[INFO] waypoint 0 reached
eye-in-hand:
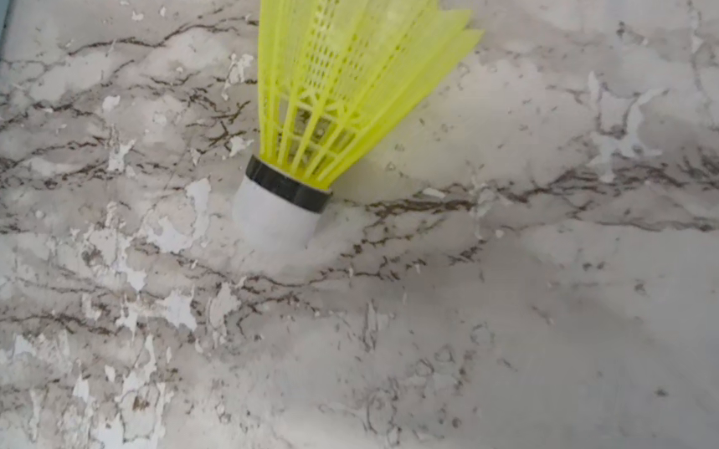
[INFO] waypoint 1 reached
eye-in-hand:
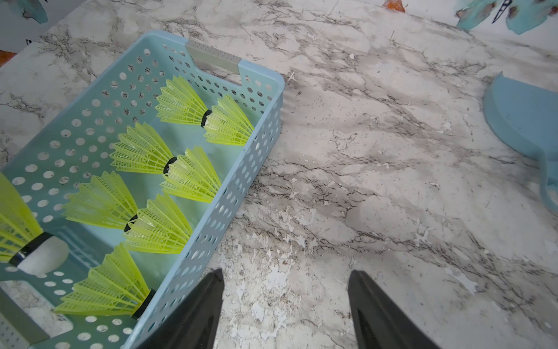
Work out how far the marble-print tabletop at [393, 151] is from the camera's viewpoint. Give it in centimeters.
Looks like 26.8 centimeters.
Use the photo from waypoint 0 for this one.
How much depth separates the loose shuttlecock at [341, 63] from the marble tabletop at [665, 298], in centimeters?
Close to 3.7 centimeters.
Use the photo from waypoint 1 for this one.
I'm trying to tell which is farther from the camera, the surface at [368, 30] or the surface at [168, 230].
The surface at [368, 30] is farther.
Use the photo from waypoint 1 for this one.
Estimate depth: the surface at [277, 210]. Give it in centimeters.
I'd say 24.7 centimeters.
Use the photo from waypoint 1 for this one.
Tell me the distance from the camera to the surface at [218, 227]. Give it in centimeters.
Depth: 20.8 centimeters.
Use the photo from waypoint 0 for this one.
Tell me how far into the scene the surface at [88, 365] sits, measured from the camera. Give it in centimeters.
About 17.3 centimeters.
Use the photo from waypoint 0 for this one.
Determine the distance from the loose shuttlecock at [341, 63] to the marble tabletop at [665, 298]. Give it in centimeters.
Somewhere around 10.8 centimeters.
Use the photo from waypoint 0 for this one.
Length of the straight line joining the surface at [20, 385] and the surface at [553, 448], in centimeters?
Straight line: 16.2 centimeters.
